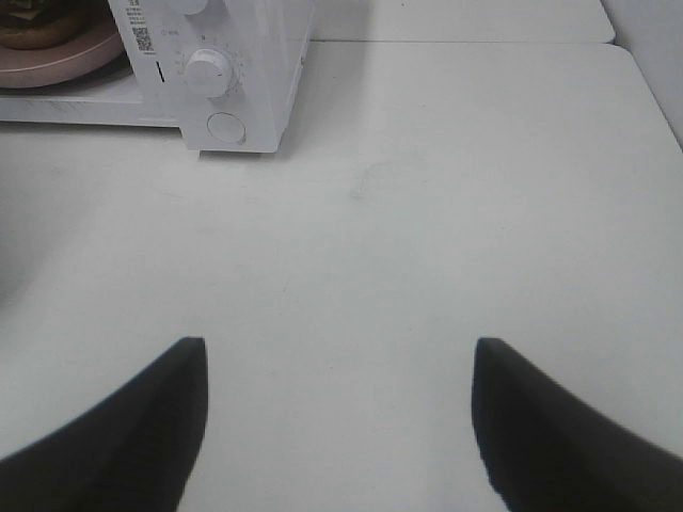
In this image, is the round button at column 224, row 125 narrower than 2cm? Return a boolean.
False
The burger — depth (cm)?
56.9cm.
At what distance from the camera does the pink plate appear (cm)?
51.3cm.
